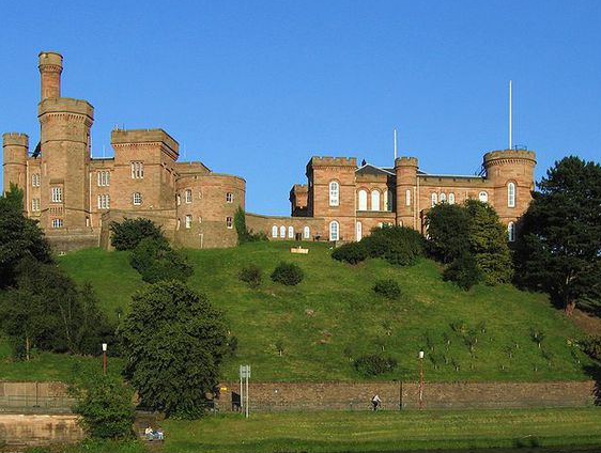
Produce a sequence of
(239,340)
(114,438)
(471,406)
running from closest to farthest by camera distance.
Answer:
1. (114,438)
2. (471,406)
3. (239,340)

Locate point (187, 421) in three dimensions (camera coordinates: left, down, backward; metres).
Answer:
(5.84, 10.12, -45.10)

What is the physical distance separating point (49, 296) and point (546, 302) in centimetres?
4228

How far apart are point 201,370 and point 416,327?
84.8 feet

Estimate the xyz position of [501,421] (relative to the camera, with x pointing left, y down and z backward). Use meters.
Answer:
(-11.06, 10.77, -47.63)

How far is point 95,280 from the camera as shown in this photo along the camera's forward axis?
73049 mm

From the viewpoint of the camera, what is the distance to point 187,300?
50.0 meters

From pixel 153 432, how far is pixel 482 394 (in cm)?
2112

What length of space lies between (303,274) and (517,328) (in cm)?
1941

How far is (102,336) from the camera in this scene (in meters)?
57.9

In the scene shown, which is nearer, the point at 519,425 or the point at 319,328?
the point at 519,425

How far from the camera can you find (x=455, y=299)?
74.4 m

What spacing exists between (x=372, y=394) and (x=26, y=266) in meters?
30.0

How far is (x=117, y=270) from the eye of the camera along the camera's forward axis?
251 ft

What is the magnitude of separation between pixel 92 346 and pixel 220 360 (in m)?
12.1

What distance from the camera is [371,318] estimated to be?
6864 cm

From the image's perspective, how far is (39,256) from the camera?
73450 millimetres

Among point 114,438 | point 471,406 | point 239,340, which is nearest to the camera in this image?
point 114,438

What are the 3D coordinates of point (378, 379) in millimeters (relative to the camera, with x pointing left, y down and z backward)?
(-4982, 9863, -55698)

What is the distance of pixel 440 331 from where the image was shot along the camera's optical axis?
2608 inches

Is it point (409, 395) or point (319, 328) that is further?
point (319, 328)

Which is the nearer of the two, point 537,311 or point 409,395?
point 409,395

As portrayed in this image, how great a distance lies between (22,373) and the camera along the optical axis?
173ft
